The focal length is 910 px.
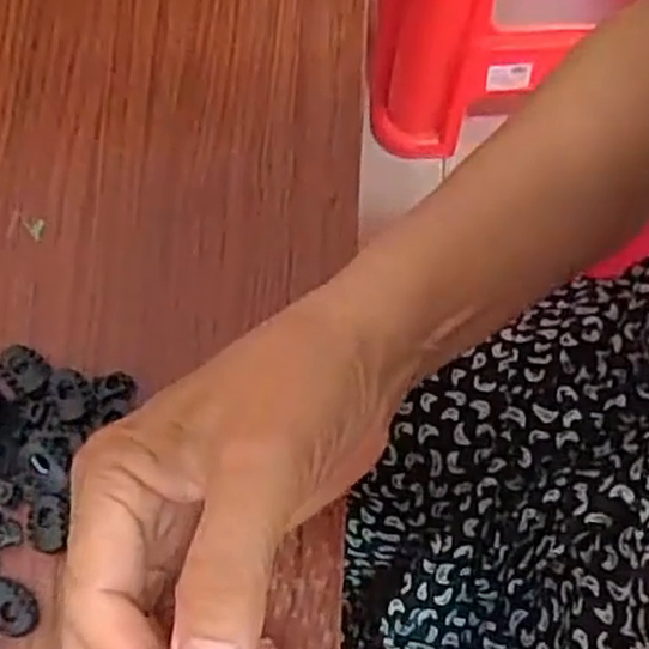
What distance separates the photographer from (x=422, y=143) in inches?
39.03

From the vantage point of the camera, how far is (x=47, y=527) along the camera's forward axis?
1.107ft

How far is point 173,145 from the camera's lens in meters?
0.42

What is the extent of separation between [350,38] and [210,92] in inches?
2.56

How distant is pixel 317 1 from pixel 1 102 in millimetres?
146

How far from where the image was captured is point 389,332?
0.26 m

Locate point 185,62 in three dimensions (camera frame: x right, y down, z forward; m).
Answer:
(-0.063, -0.113, 0.427)

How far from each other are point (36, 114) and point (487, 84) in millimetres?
586

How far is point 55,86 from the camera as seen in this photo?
1.379 ft

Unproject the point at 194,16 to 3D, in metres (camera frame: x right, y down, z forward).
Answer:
(-0.059, -0.134, 0.433)

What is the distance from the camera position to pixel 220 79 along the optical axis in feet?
1.39

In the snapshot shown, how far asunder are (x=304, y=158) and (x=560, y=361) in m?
0.17

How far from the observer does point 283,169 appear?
1.333 feet

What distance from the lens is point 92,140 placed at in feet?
1.35

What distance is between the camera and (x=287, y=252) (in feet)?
1.29

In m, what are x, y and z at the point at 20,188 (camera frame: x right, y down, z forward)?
(-0.130, -0.056, 0.400)

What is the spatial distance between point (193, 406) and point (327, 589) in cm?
12.8

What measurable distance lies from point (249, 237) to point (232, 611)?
8.49 inches
